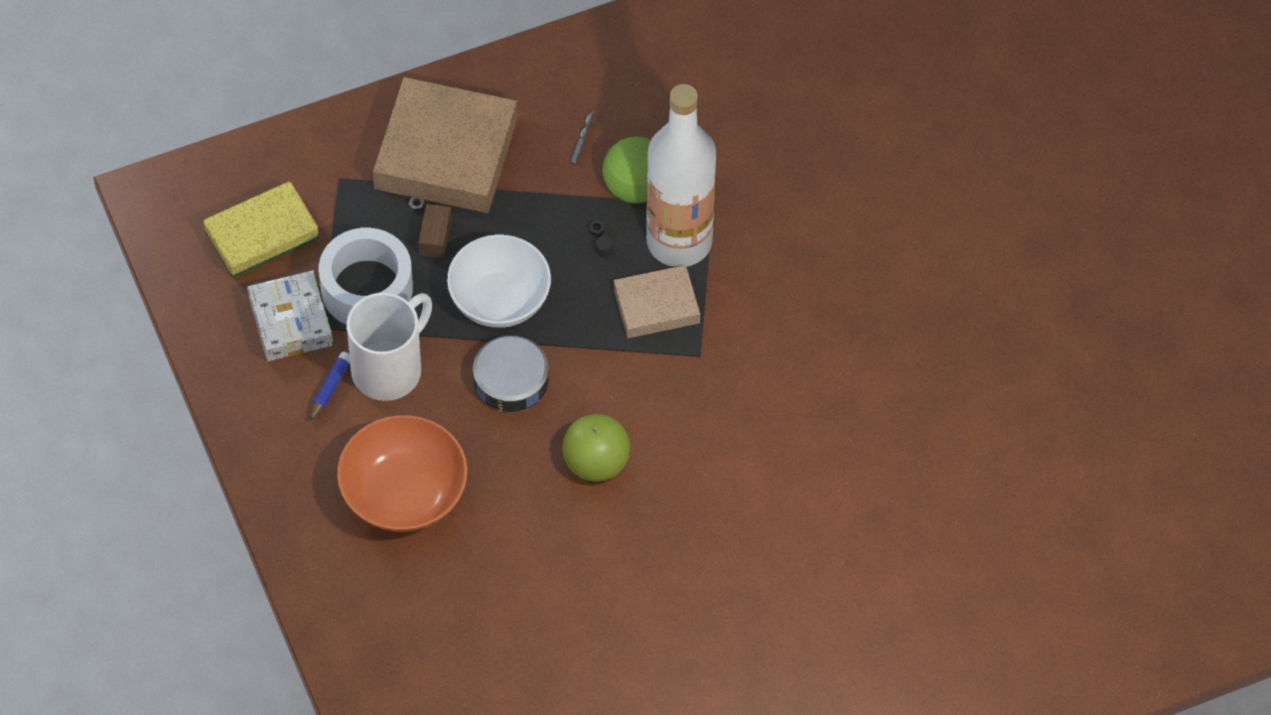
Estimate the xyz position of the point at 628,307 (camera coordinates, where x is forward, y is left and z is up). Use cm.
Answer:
(515.3, 0.8, 5.7)

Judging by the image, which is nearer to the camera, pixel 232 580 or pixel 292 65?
pixel 232 580

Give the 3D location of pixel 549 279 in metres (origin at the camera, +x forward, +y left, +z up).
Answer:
(5.146, 0.098, 0.089)

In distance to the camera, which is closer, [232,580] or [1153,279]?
[1153,279]

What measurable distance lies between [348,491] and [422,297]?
9.30 inches

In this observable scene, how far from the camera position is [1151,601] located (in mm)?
4998

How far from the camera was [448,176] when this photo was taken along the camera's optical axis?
205.46 inches

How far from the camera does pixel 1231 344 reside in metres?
5.163

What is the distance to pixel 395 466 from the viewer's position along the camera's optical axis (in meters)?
5.072

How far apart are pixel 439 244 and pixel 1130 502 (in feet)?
2.755

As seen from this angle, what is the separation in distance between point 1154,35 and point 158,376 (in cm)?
146.8

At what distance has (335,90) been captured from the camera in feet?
20.522

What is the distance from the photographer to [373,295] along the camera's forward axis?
16.617 ft

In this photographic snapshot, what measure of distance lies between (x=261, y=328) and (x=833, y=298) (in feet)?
2.146

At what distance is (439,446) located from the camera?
16.615ft

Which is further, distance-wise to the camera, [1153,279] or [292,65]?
[292,65]

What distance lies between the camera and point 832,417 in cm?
511.1

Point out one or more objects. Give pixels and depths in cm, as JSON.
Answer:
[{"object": "mug", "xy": [386, 344], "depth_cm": 515.0}, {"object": "can", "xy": [510, 373], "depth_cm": 509.6}]
